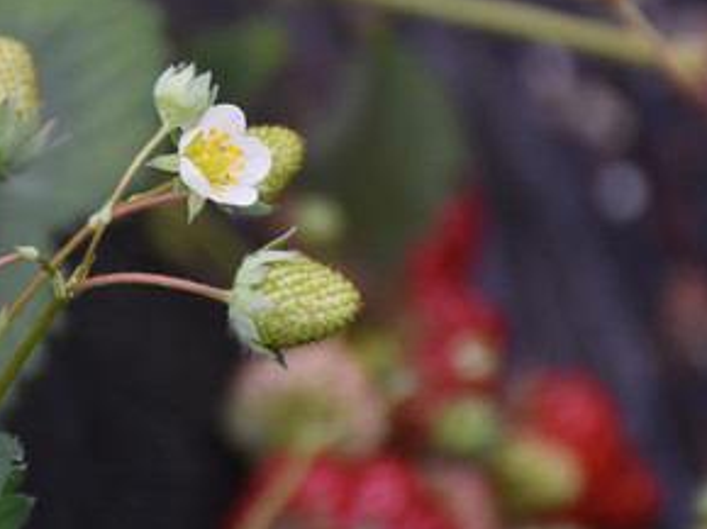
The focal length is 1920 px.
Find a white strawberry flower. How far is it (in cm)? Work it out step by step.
Pixel: (223, 157)
Opposite edges: (206, 110), (242, 205)
Span in pixels = √((242 - 206)² + (205 - 110)²) = 102 px
Real span ≈ 1.7 cm
Depth = focal length · real span / span in pixels = 1920 · 1.7 / 102 = 32.0 cm
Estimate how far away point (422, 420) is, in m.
0.499
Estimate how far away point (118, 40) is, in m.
0.408
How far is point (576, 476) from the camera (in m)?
0.500
